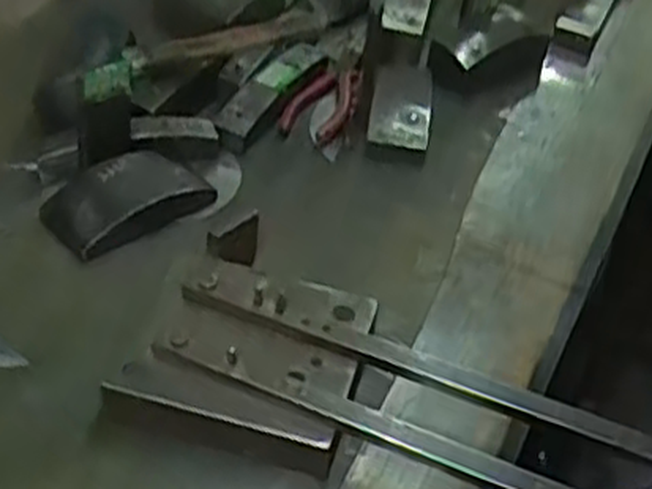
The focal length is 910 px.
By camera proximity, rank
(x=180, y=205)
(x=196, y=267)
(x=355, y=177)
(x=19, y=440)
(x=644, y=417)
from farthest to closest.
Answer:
1. (x=644, y=417)
2. (x=355, y=177)
3. (x=180, y=205)
4. (x=196, y=267)
5. (x=19, y=440)

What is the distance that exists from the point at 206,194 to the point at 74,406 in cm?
20.9

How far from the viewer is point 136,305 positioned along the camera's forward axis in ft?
1.924

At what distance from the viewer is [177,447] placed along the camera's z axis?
0.532m

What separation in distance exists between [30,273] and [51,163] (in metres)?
0.111

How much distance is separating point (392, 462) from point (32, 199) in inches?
13.53

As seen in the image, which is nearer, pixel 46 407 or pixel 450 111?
pixel 46 407

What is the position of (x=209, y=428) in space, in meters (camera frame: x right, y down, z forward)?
(-0.068, 0.107, 0.531)

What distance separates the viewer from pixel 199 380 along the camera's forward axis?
20.74 inches

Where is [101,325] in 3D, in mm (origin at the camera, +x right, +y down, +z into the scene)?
(-143, 52, 582)

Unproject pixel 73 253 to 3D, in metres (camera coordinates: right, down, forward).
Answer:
(-0.177, 0.006, 0.638)

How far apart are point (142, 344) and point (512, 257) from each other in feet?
0.987

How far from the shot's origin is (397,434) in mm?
504

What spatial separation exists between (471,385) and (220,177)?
28.2cm

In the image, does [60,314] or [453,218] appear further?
[453,218]

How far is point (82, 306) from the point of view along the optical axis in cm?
59.7

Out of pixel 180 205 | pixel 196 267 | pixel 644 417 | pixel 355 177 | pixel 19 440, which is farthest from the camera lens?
pixel 644 417

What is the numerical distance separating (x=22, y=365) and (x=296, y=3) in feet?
1.634

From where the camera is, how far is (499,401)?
53.5cm

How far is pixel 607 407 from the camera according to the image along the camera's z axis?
165.4cm

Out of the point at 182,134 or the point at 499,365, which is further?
the point at 182,134

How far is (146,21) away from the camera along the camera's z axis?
87.9cm

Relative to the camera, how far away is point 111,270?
61.7 cm
